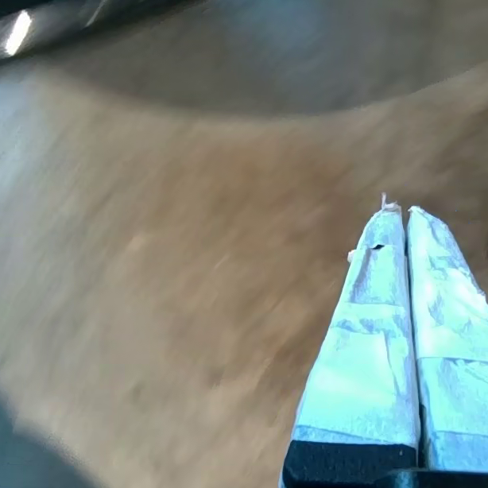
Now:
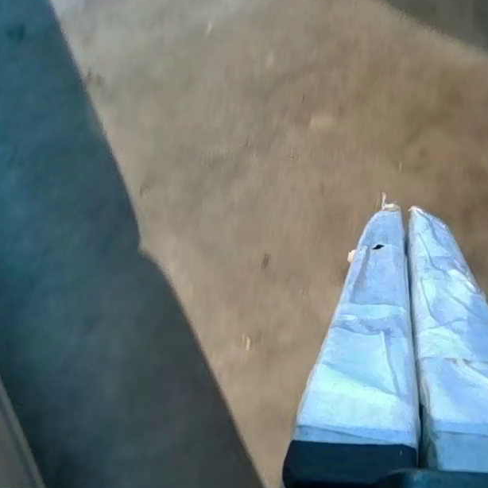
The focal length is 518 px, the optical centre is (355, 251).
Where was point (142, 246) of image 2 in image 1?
[19, 422]
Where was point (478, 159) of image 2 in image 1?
[294, 222]
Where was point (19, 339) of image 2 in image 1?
out of view
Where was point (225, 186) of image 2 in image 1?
[72, 337]
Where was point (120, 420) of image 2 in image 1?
out of view
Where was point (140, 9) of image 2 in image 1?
out of view
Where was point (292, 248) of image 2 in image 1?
[156, 371]
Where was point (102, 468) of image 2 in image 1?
out of view
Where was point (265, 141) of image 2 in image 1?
[93, 281]
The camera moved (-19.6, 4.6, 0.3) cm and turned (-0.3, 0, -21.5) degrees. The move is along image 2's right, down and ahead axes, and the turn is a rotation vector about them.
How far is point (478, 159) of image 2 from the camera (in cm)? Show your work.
Same point in image 1: (294, 222)
Lens distortion: small
Corrected for the turn = (294, 222) rotated by (0.3, 0, 21.5) degrees = (309, 199)
Disparity in x = 309 − 478 = -169 px
Pixels from centre = 309 − 355 = -46 px
Depth = (focal length × move right − pixels from centre × move ahead) ÷ disparity = (518 × (-19.6) − (-46) × 0.3) ÷ (-169) = (-10152.8 − (-13.8)) ÷ (-169) = -10139 ÷ (-169) = 60.0 cm
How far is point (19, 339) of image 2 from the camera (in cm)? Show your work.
Same point in image 1: out of view, so can't triangulate
Estimated depth ≈ 61.5 cm
